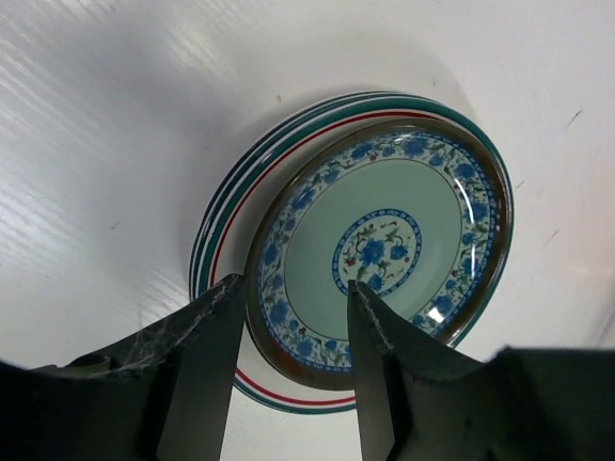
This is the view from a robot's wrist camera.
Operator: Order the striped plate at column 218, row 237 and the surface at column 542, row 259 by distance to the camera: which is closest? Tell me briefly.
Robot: The striped plate at column 218, row 237 is nearer.
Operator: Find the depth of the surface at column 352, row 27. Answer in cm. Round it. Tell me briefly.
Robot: Its depth is about 19 centimeters.
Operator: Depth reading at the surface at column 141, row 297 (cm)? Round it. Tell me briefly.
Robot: It's roughly 20 centimeters from the lens.
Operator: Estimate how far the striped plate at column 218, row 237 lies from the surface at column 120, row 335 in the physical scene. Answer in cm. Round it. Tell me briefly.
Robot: Around 8 centimeters, point to point.
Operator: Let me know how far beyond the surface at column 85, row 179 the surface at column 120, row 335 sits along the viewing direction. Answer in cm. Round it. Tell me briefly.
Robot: Around 3 centimeters, I think.
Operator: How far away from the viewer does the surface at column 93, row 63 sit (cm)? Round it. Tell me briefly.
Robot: Looks like 16 centimeters.
